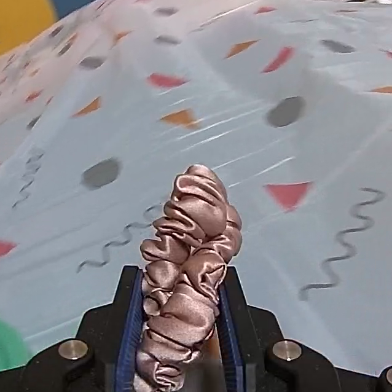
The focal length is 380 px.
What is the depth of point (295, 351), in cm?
7.7
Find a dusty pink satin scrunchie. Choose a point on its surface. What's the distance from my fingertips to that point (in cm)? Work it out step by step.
Where the fingertips would meet: pixel (179, 282), depth ≈ 12.9 cm
Dusty pink satin scrunchie: pixel (185, 271), depth ≈ 10.9 cm
Ahead = object depth - fingertip depth = 10.9 - 12.9 = -2.0 cm
Right of the fingertips ≈ 0.1 cm
Down from the fingertips ≈ -0.9 cm
Distance = √(ahead² + right² + down²) = √((-2.0)² + 0.1² + (-0.9)²) = 2.2 cm
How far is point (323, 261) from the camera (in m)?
0.160
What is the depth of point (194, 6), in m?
0.500
